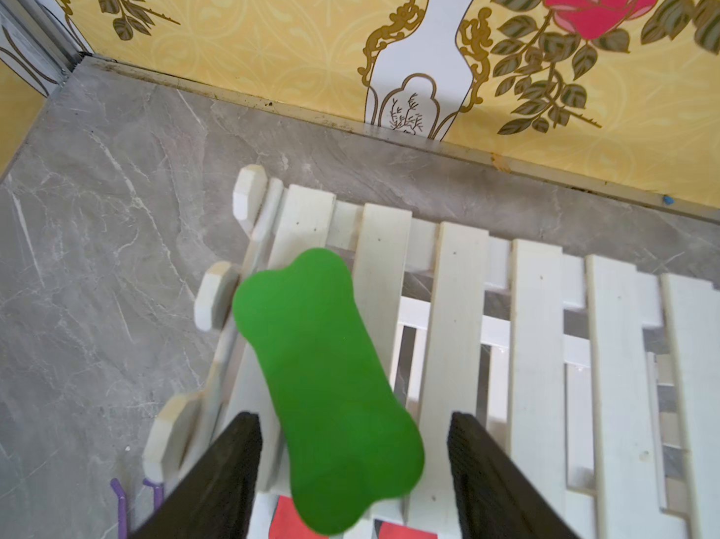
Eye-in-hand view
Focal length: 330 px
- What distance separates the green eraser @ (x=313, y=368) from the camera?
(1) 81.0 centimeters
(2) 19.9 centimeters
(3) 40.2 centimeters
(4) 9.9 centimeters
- (4)
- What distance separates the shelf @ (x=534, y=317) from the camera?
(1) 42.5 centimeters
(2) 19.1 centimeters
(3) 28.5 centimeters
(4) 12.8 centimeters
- (4)
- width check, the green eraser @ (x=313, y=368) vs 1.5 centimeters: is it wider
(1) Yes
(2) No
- (1)
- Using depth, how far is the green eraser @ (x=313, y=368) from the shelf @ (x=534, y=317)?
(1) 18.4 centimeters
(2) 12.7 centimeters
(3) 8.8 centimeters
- (3)
